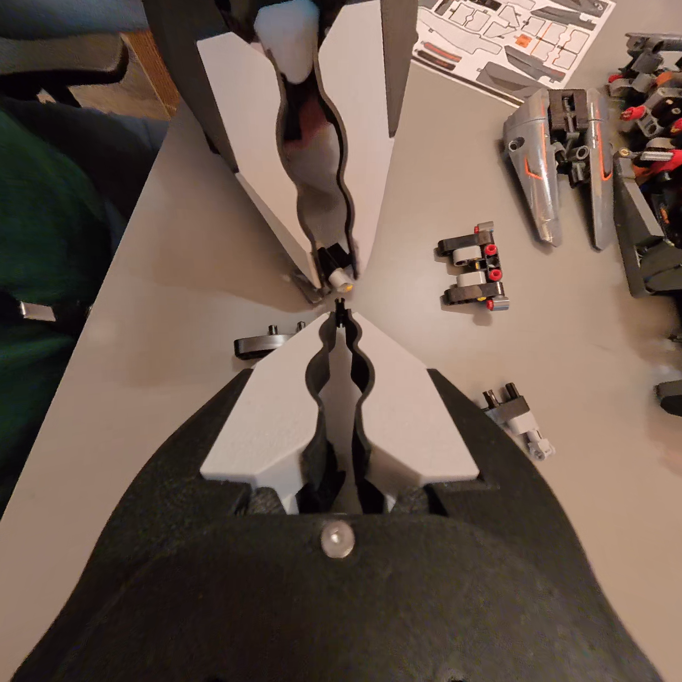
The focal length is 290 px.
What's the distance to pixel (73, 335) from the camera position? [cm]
From where the picture was taken, pixel (73, 335) is about 16.9 cm away.

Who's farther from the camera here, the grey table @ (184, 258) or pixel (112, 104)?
Ranking the grey table @ (184, 258) and pixel (112, 104) by depth, the farther comes out as pixel (112, 104).

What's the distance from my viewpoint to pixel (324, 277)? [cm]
The distance from the camera to pixel (324, 277) is 15.5 cm.

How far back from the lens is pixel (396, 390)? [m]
Pixel (396, 390) is at a depth of 0.086 m.

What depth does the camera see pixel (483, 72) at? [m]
Pixel (483, 72) appears at a camera distance of 0.225 m.

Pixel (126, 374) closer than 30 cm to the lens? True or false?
True

